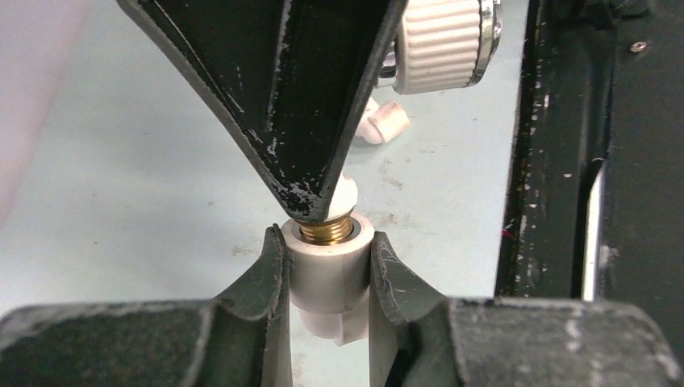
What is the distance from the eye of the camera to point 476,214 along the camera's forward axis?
12.48 inches

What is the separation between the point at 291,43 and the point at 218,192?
36.1cm

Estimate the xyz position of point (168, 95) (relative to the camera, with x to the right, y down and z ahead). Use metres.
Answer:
(-0.249, -0.140, 0.488)

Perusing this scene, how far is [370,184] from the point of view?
0.36 meters

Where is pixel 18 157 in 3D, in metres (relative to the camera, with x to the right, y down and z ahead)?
(-0.526, -0.059, 0.553)

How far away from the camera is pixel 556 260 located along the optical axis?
0.28m

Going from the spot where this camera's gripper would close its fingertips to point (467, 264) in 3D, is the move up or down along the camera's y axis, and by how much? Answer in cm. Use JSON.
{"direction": "down", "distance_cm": 4.5}

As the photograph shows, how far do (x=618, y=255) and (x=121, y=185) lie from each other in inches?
22.25

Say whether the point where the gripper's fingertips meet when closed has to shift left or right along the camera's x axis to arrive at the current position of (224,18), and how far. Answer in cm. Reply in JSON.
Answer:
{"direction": "left", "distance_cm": 2.6}

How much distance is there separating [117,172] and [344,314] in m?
0.48

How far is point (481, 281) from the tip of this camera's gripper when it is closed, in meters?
0.20

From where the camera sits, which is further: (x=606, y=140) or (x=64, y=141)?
(x=64, y=141)

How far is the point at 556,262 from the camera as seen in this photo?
0.28 metres

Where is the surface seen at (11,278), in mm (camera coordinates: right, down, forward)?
(-482, 122, 498)

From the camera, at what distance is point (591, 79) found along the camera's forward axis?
0.31 metres

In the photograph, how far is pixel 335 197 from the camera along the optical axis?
4.69 inches

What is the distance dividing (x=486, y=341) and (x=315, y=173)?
3.18 inches

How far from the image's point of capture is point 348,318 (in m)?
0.14

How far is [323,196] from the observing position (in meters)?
0.11

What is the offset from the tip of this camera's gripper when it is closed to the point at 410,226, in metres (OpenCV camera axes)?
(0.066, 0.014, 0.184)

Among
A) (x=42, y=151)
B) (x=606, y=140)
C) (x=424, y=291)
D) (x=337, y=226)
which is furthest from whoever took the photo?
(x=42, y=151)

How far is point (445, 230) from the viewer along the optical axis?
0.32m

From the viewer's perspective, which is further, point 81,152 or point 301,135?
point 81,152

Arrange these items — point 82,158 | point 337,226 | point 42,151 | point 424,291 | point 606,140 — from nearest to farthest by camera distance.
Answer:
point 424,291
point 337,226
point 606,140
point 82,158
point 42,151

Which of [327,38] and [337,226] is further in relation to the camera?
[337,226]

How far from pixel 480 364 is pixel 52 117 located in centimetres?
73.9

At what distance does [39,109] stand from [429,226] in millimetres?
660
